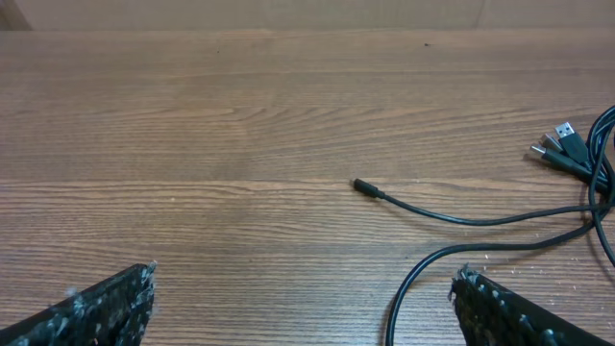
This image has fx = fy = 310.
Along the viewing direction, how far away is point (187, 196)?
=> 0.293 metres
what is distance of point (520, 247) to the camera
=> 0.251 metres
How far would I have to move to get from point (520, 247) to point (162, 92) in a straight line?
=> 0.440 metres
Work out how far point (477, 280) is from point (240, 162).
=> 0.268 metres
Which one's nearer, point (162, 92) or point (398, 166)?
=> Point (398, 166)
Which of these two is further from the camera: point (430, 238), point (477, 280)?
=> Point (430, 238)
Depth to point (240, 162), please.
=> 0.323 metres
